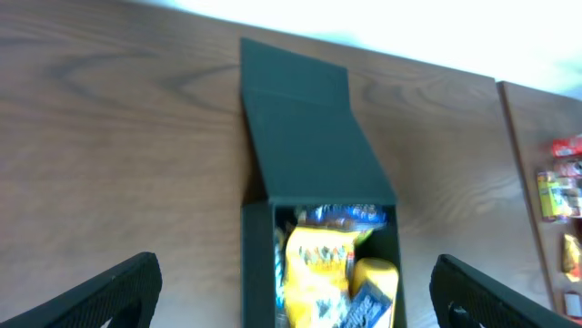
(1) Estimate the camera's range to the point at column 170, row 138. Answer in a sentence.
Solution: In camera coordinates, the point at column 170, row 138 has a depth of 343 millimeters.
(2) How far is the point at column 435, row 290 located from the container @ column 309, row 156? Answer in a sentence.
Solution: A string stretched from the point at column 435, row 290 to the container @ column 309, row 156 would measure 293 millimeters.
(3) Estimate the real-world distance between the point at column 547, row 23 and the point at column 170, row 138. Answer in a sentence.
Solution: In the real scene, the point at column 547, row 23 and the point at column 170, row 138 are separated by 778 millimeters, point to point.
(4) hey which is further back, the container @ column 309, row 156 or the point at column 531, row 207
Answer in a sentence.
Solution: Ranking the container @ column 309, row 156 and the point at column 531, row 207 by depth, the farther comes out as the point at column 531, row 207.
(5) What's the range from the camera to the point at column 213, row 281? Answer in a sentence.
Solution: Relative to the camera, the point at column 213, row 281 sits at a depth of 339 millimeters.
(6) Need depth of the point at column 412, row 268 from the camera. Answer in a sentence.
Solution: The point at column 412, row 268 sits 517 millimeters from the camera.
